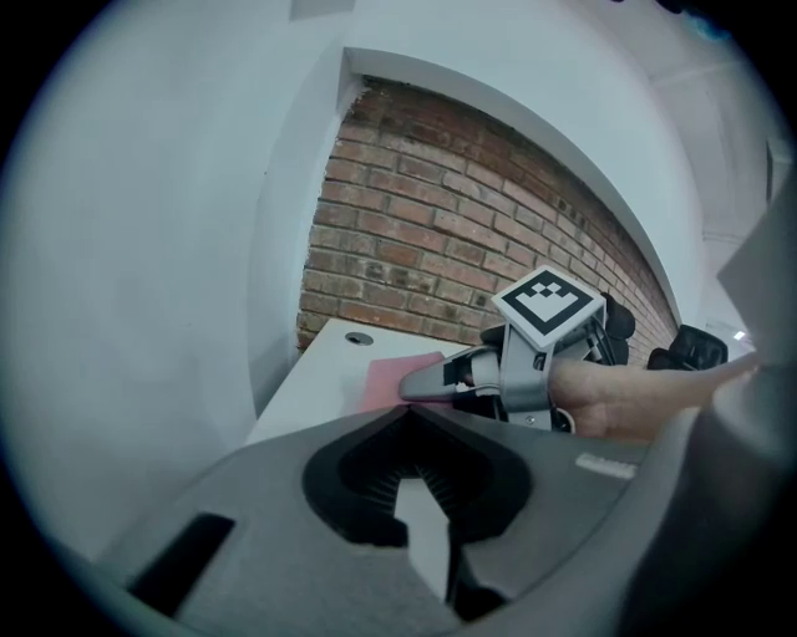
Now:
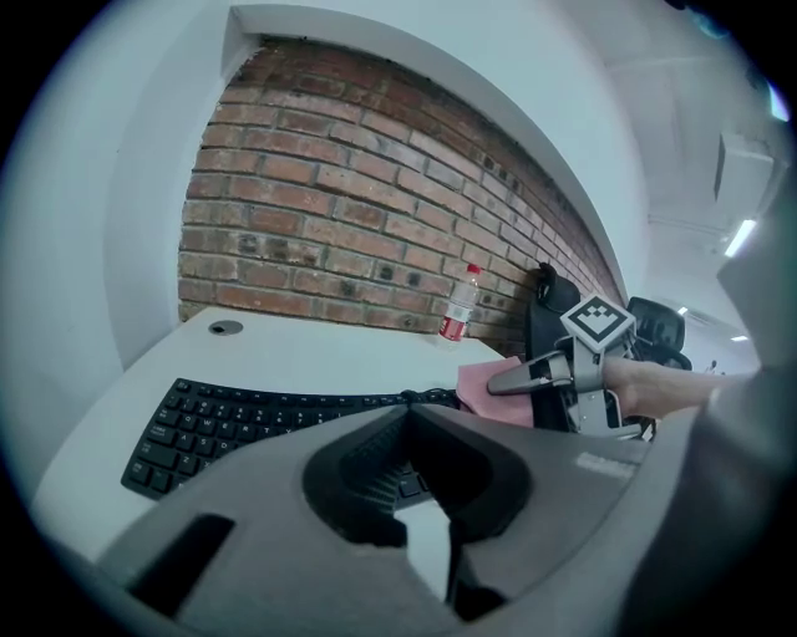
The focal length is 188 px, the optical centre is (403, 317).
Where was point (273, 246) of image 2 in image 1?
[396, 275]
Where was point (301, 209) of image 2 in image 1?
[421, 246]
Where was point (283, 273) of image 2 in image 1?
[401, 296]
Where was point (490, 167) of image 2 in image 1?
[563, 208]
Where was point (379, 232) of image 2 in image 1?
[478, 267]
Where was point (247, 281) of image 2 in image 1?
[370, 300]
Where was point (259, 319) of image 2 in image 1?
[378, 332]
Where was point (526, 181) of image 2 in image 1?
[591, 217]
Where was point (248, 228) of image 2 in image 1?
[375, 257]
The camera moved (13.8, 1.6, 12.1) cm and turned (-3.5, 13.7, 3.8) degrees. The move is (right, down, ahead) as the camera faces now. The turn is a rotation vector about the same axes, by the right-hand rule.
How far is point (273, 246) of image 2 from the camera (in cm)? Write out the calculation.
In image 1: (396, 275)
Lens distortion: too large to triangulate
Estimated depth: about 34.8 cm
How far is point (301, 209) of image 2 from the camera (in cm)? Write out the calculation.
In image 1: (421, 246)
Lens distortion: too large to triangulate
Estimated depth: about 34.4 cm
